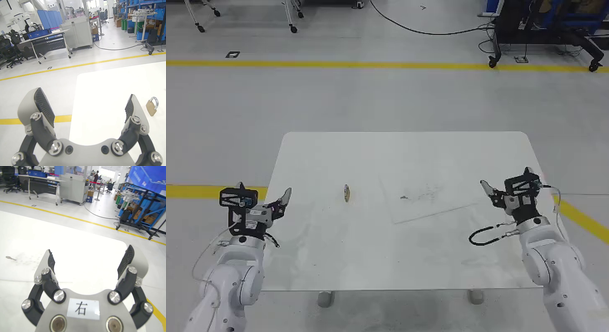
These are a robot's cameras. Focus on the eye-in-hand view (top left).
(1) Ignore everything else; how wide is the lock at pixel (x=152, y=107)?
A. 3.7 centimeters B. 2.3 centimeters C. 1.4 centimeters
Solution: A
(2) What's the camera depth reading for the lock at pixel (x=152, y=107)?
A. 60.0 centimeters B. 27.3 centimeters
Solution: B
